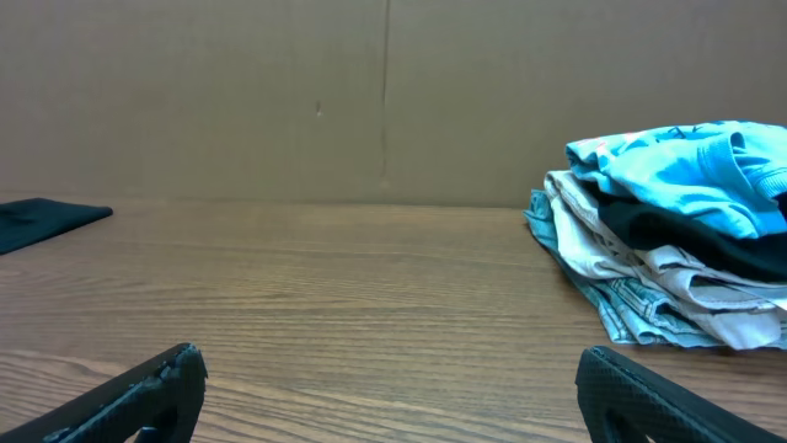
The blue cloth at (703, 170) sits 33.1 cm from the gripper's fingertips.
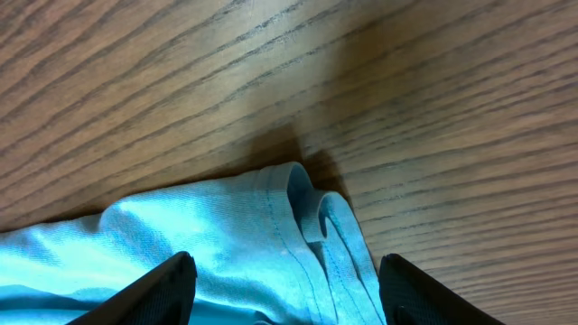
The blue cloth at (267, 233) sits 3.1 cm from the gripper's fingertips.
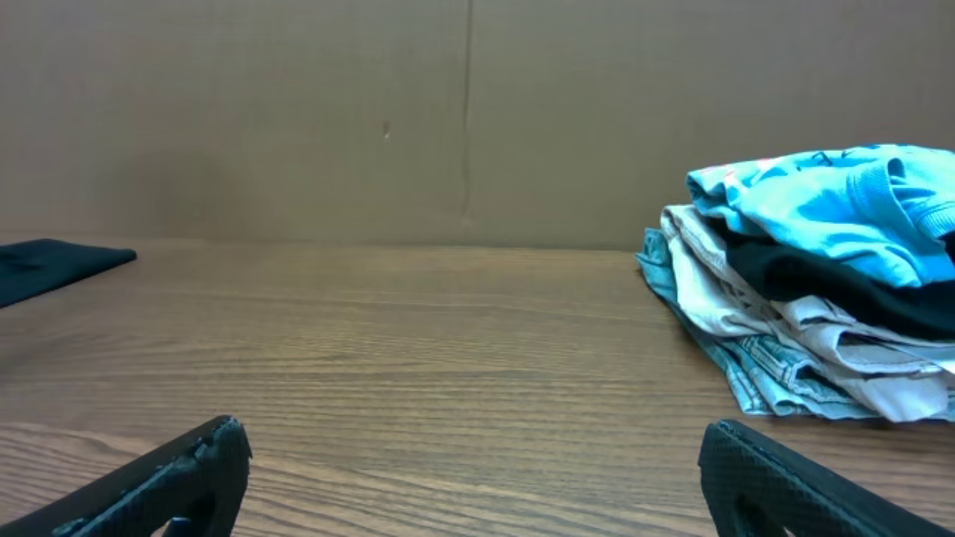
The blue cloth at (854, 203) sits 33.0 cm from the gripper's fingertips.
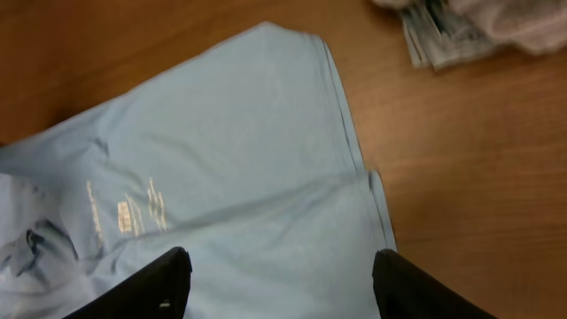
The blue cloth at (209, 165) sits 27.1 cm from the gripper's fingertips.
